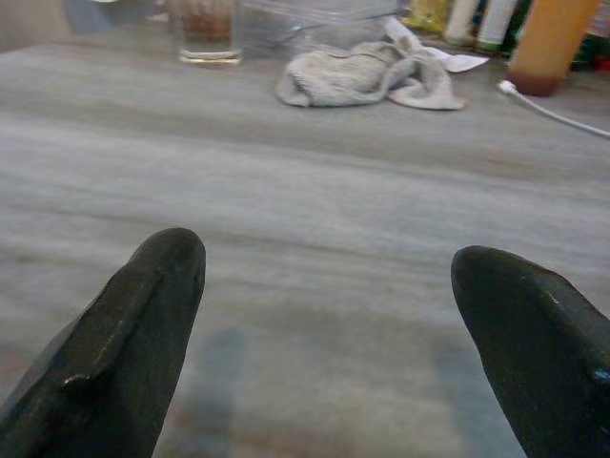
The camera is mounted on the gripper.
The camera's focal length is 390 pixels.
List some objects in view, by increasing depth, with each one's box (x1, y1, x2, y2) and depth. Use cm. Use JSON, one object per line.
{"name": "white cloth", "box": [276, 39, 465, 110], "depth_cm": 32.5}
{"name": "clear drinking glass", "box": [169, 0, 243, 64], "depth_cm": 35.4}
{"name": "white cable", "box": [498, 80, 610, 139], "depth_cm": 36.5}
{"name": "clear plastic container", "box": [244, 0, 397, 56], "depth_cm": 36.7}
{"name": "white bottle", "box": [477, 0, 518, 52], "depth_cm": 46.0}
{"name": "white bottle", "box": [443, 0, 479, 46], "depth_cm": 50.1}

